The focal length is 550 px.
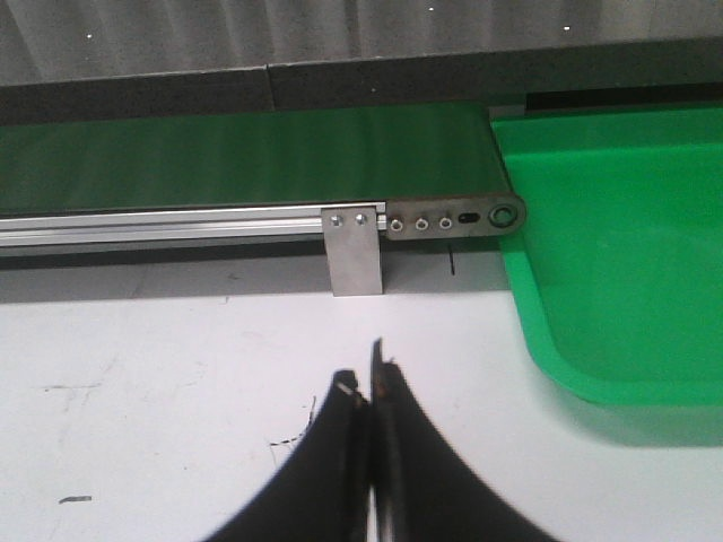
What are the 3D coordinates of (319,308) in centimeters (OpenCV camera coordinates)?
(-2.5, 3.3, 36.2)

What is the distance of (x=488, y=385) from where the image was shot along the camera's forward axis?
0.30m

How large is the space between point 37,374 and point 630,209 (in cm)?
42.1

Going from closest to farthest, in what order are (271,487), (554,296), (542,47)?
1. (271,487)
2. (554,296)
3. (542,47)

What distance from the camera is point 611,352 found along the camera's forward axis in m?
0.31

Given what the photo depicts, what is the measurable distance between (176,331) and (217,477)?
0.378ft

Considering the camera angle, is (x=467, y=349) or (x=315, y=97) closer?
(x=467, y=349)

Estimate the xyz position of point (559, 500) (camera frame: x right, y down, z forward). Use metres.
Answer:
(0.088, 0.106, 0.245)

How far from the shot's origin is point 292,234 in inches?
13.77

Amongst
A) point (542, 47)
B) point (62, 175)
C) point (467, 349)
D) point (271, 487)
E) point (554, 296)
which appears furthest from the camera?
point (542, 47)

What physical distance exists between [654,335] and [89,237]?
34.3 cm

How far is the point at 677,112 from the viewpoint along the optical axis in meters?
0.48

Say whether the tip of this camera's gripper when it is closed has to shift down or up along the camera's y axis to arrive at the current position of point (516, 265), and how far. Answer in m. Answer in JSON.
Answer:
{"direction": "up", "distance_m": 0.027}

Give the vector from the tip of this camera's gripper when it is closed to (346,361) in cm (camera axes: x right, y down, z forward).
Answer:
(-1.0, 2.8, 20.6)

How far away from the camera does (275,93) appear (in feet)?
1.63

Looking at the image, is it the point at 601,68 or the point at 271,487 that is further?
the point at 601,68

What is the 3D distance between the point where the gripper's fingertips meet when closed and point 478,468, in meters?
0.17

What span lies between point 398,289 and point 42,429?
220mm

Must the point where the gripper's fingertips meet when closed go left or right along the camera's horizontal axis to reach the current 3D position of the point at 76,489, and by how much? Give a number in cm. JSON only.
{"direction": "left", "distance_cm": 13.8}

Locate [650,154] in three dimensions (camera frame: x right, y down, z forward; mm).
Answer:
(256, -91, 492)

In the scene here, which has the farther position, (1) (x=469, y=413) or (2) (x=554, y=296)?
(2) (x=554, y=296)

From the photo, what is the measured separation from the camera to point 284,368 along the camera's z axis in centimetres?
32.2

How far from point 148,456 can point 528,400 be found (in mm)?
195

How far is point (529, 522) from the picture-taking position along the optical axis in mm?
64

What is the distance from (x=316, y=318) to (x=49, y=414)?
0.16m

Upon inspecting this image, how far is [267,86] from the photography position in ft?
1.61

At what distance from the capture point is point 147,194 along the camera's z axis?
0.36 meters
